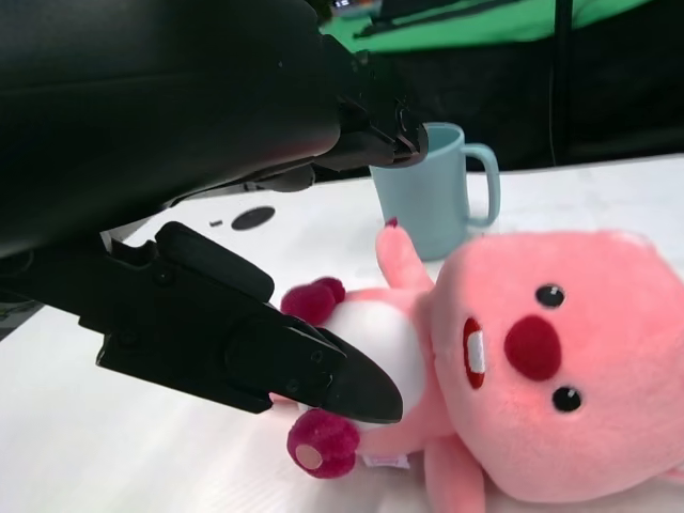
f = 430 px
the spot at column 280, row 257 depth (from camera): 17 inches
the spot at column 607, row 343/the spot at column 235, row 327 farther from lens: The spot at column 607, row 343
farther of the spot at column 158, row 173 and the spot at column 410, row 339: The spot at column 410, row 339
